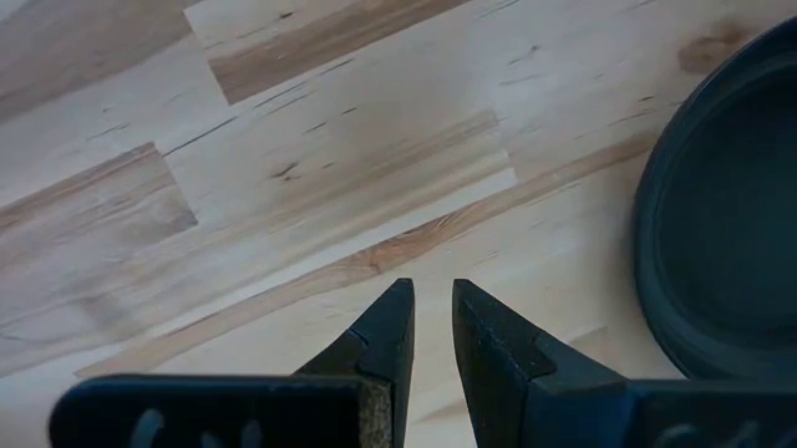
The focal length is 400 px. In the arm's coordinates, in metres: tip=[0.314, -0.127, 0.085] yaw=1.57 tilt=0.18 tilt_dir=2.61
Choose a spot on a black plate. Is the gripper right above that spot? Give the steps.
Black plate: at (715, 238)
Spot straight below the gripper: (404, 228)
Offset right in the image ≈ 0.163 m
Offset up in the image ≈ -0.006 m
Image right, in the arm's axes = (cos(yaw), sin(yaw)) = (cos(1.57), sin(1.57)) = (0.001, 1.000)
Image up, in the arm's axes = (-sin(yaw), cos(yaw)) = (-1.000, 0.001)
Move = offset right × image right + offset up × image up = 0.163 × (0.001, 1.000) + (-0.006) × (-1.000, 0.001) = (0.006, 0.163) m
New position = tip + move = (0.314, -0.127) + (0.006, 0.163) = (0.320, 0.036) m
Distance to move = √(0.006² + 0.163²) = 0.163 m
Lined up (within 0.02 m)? 0.163 ≥ 0.02, so no
